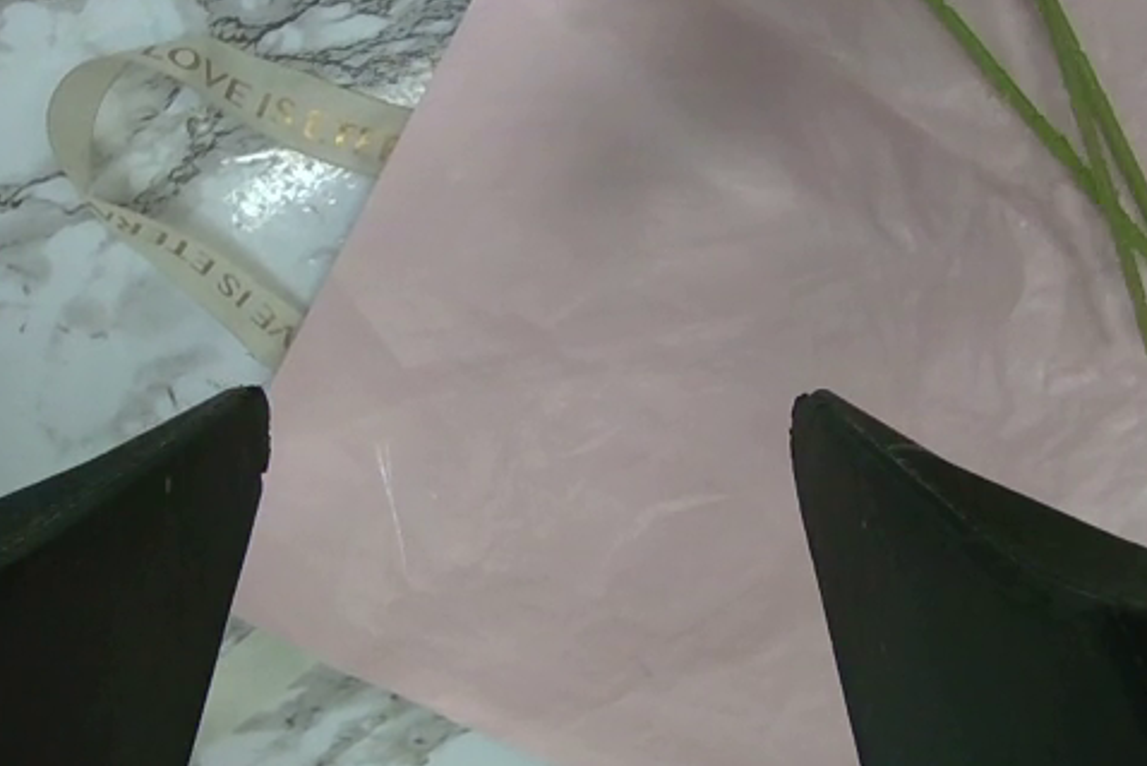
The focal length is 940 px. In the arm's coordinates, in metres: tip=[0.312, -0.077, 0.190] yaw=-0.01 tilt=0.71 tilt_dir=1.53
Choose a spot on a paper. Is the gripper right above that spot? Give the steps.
Paper: at (706, 183)
Where the gripper would land: (536, 270)
Error right in the image ≈ 0.057 m
Error up in the image ≈ 0.028 m
Image right, in the arm's axes = (cos(yaw), sin(yaw)) = (cos(-0.01), sin(-0.01)) = (1.000, -0.010)
Image up, in the arm's axes = (-sin(yaw), cos(yaw)) = (0.010, 1.000)
Move = error right · image right + error up · image up = 0.057 · (1.000, -0.010) + 0.028 · (0.010, 1.000) = (0.057, 0.027) m
Goal = tip + move = (0.312, -0.077) + (0.057, 0.027) = (0.369, -0.050) m
Distance to move = √(0.057² + 0.027²) = 0.063 m
Lined up (within 0.02 m)? 0.063 ≥ 0.02, so no
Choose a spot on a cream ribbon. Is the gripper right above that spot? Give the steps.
Cream ribbon: at (344, 126)
Where the gripper would land: (536, 270)
Error right in the image ≈ -0.062 m
Error up in the image ≈ 0.047 m
Image right, in the arm's axes = (cos(yaw), sin(yaw)) = (cos(-0.01), sin(-0.01)) = (1.000, -0.010)
Image up, in the arm's axes = (-sin(yaw), cos(yaw)) = (0.010, 1.000)
Move = error right · image right + error up · image up = -0.062 · (1.000, -0.010) + 0.047 · (0.010, 1.000) = (-0.062, 0.048) m
Goal = tip + move = (0.312, -0.077) + (-0.062, 0.048) = (0.250, -0.029) m
Distance to move = √((-0.062)² + 0.048²) = 0.078 m
Lined up (within 0.02 m)? 0.078 ≥ 0.02, so no
